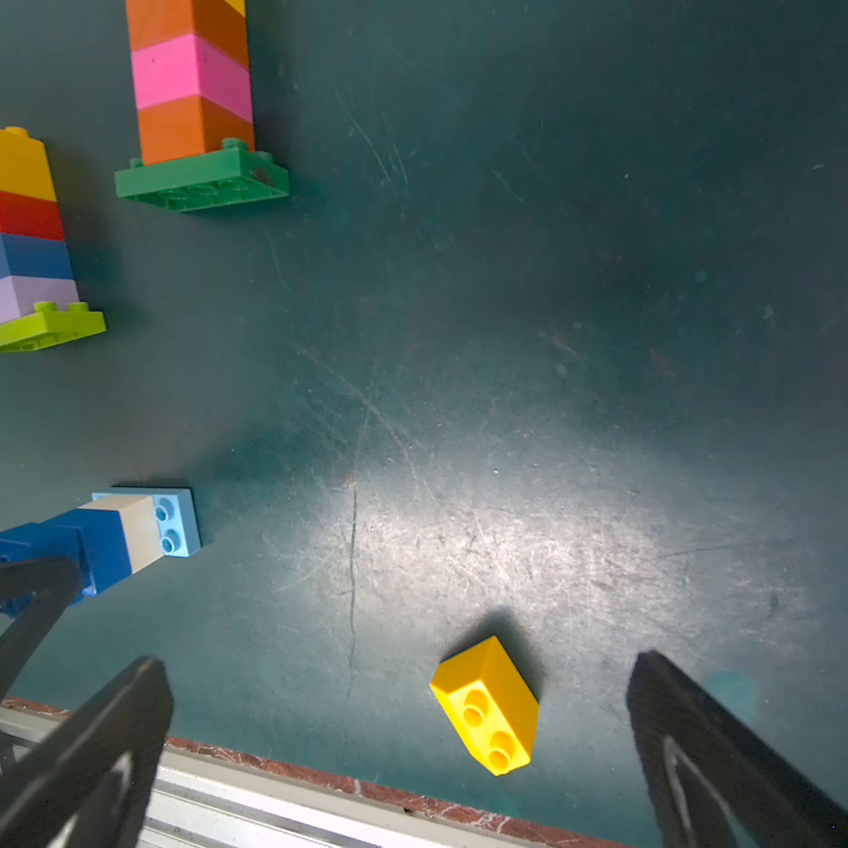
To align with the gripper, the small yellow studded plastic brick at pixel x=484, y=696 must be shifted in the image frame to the left.
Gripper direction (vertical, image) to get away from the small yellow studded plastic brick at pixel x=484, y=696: up.
